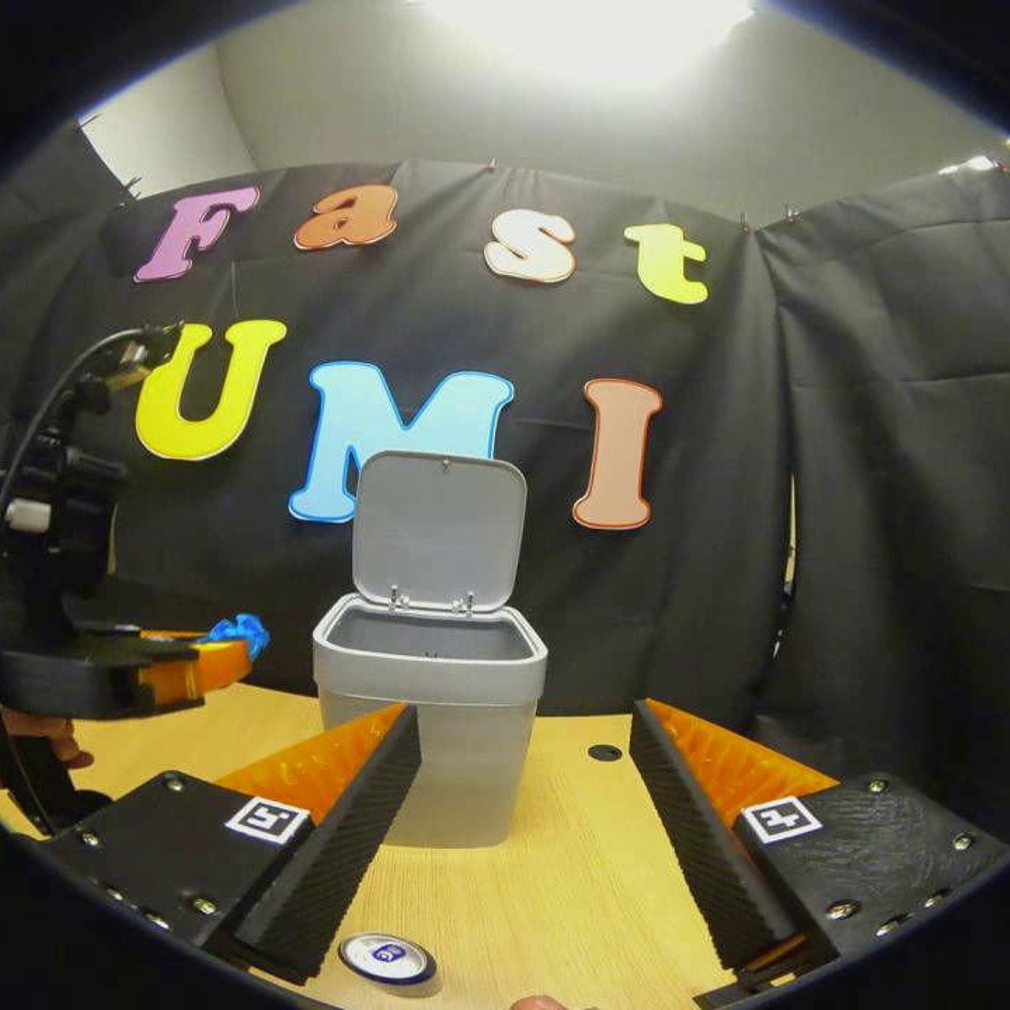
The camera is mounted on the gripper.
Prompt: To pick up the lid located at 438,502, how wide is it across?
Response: 7.5 inches

